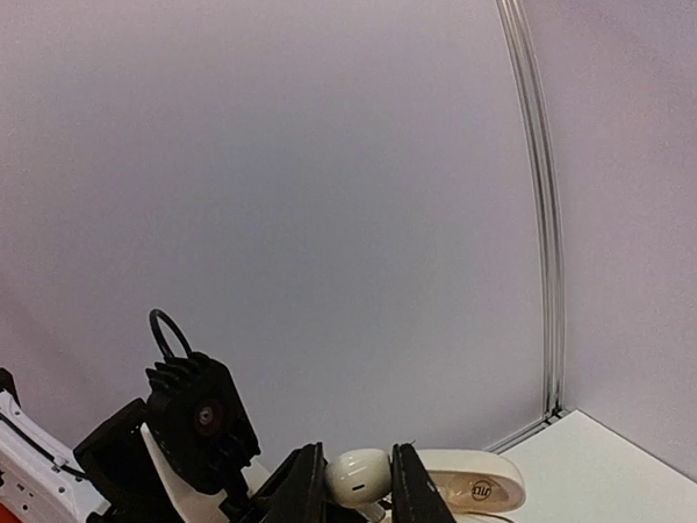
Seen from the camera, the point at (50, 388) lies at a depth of 445 millimetres.
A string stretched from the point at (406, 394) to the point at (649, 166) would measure 509 millimetres.
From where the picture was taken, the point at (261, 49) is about 468 millimetres away.
